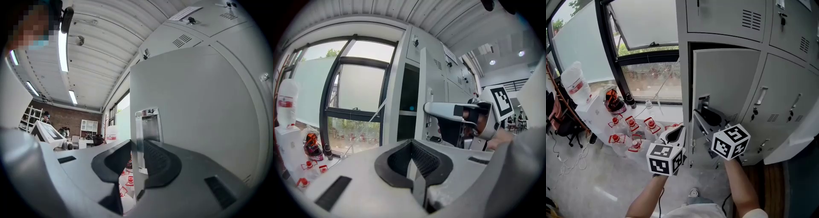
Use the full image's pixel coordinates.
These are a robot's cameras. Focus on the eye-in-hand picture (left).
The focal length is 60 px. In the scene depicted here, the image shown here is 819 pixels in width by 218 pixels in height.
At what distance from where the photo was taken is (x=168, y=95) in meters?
0.107

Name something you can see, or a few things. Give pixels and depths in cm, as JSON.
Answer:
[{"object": "metal latch plate", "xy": [147, 123], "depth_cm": 11.0}, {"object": "locker door", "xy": [192, 106], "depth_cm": 8.6}]

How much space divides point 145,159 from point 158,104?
102 millimetres

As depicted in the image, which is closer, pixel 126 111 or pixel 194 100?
pixel 194 100

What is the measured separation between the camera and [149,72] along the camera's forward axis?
13.3 centimetres

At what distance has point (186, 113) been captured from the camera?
0.292ft

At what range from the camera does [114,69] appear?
5.452 ft

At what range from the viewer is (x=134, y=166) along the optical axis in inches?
3.91

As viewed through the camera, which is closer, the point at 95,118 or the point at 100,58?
the point at 100,58

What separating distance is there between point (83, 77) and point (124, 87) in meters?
1.494

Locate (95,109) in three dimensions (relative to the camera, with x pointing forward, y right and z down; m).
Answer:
(3.704, -2.657, 0.112)

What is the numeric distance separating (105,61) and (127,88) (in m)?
1.052

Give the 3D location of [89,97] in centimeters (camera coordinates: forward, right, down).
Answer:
(274.4, -238.0, -54.9)

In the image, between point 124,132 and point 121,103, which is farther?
point 121,103

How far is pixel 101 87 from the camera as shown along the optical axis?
2284mm

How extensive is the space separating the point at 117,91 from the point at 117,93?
142 millimetres

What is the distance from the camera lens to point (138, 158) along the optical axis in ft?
0.331

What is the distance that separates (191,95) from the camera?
9.0 centimetres
